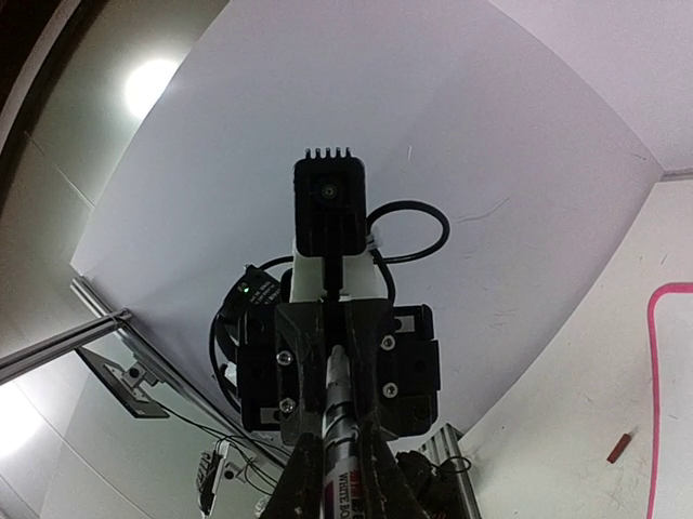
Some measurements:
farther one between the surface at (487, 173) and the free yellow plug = Not in the image.
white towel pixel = No white towel in view.
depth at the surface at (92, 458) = 50.2 inches.
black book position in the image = Not in this picture.
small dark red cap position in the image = (619, 446)
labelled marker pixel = (338, 434)
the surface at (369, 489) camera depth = 2.7 inches.
